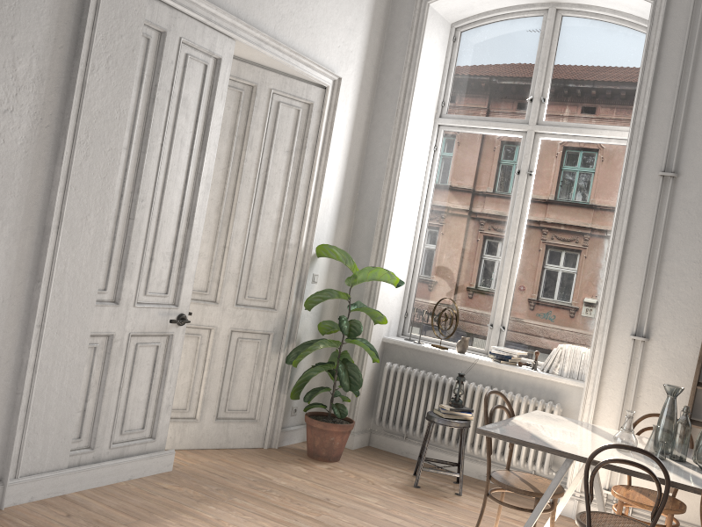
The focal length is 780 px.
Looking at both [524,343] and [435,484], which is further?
[524,343]

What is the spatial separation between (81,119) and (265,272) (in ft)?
6.82

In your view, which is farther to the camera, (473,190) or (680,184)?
(473,190)

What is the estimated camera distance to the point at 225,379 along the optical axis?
5.79 meters

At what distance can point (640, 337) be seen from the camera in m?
5.31

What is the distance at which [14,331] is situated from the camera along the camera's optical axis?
3997 millimetres

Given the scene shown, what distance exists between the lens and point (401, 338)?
22.1 ft

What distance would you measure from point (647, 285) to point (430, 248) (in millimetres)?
2007

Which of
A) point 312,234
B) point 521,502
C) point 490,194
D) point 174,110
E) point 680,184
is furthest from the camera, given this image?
point 490,194

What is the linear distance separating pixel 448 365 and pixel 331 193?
1.70 metres

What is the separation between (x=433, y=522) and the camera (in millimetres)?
4918

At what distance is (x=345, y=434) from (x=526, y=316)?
1752 millimetres

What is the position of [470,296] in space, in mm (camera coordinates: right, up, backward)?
(1014, -280, -6568)

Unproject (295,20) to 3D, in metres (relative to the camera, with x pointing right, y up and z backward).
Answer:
(-0.39, 1.71, -5.53)

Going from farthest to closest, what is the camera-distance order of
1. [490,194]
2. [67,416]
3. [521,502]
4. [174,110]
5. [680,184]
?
[490,194] → [521,502] → [680,184] → [174,110] → [67,416]

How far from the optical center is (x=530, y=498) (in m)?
5.82

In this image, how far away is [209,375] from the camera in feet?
18.7

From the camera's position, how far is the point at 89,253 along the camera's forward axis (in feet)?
14.2

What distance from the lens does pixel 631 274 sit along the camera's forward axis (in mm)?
5429

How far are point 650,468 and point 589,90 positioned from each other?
11.1ft

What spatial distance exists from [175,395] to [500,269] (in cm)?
277

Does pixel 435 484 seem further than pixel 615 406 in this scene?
Yes

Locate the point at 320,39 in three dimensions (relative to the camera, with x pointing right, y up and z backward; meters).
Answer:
(-0.23, 1.67, -5.82)
